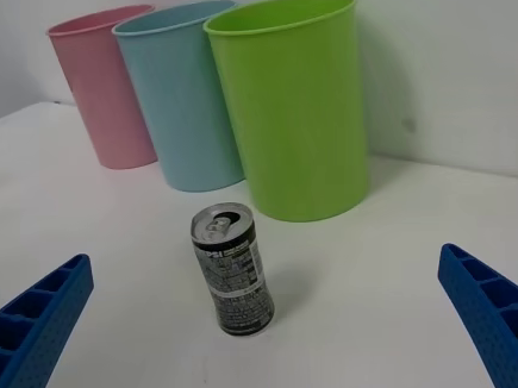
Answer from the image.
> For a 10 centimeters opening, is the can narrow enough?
Yes
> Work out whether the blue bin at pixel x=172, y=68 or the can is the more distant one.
The blue bin
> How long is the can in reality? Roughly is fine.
Roughly 11 centimeters
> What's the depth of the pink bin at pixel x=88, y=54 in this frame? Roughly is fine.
Roughly 64 centimeters
